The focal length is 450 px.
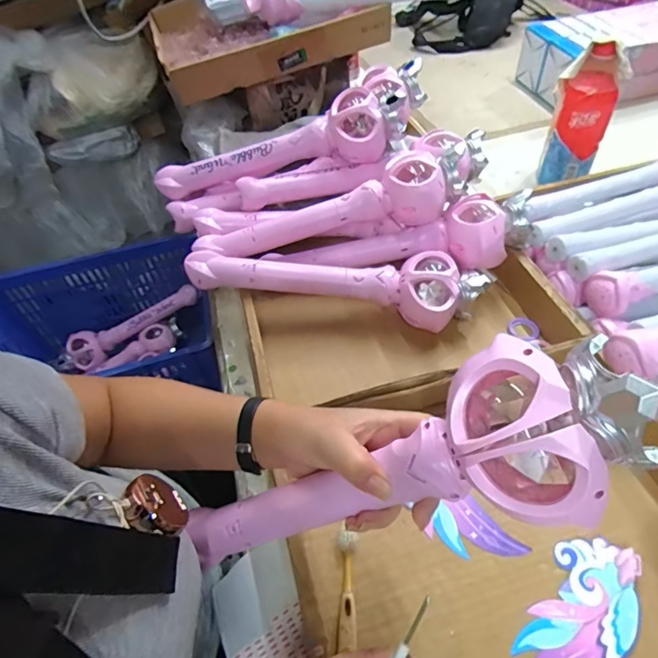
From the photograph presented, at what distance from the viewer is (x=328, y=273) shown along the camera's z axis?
22.14 inches

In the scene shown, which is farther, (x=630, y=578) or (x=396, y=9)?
(x=396, y=9)

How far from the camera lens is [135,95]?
3.248 feet

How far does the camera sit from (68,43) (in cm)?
93.4

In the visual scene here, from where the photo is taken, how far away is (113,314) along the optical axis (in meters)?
1.10

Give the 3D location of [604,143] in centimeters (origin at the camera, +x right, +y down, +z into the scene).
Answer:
(54.6, -36.7, 88.6)

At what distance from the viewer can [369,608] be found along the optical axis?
0.39 m

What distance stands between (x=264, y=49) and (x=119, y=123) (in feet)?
1.58

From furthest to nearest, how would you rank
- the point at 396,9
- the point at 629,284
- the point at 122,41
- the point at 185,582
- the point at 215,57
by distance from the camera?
the point at 396,9, the point at 122,41, the point at 215,57, the point at 629,284, the point at 185,582

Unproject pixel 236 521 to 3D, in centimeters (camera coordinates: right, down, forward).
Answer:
(-7.3, 15.1, 35.2)

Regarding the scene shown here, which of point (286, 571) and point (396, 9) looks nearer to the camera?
point (286, 571)

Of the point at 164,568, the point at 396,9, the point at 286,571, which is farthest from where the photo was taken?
the point at 396,9

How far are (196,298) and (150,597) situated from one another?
2.802ft

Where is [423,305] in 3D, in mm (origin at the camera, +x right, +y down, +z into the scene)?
(115, -28, 543)

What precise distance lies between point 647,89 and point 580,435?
1.07 meters

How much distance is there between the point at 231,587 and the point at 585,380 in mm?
362

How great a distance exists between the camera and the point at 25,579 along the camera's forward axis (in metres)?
0.19

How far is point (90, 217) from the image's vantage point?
1.19 meters

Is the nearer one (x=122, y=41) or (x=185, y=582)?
(x=185, y=582)

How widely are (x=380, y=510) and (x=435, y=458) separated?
64 millimetres

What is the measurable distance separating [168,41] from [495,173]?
2.228 feet

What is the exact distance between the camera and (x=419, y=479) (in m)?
0.27

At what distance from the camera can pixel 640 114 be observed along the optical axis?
0.94m
